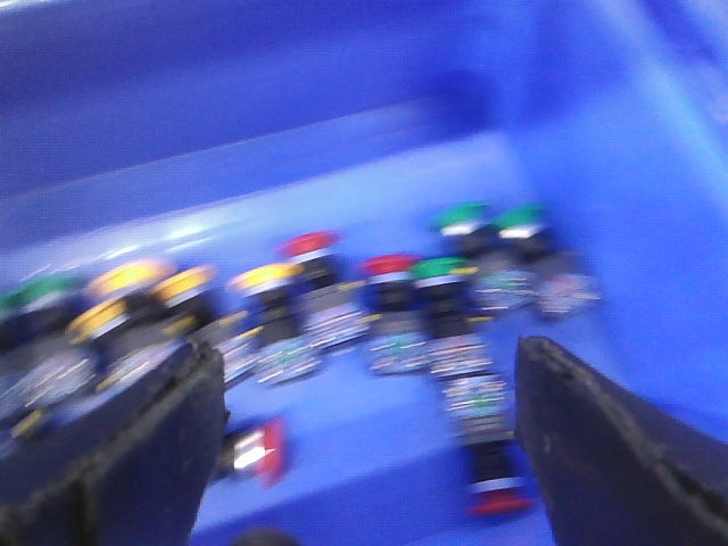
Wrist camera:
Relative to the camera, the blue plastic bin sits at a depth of 15.8 in.
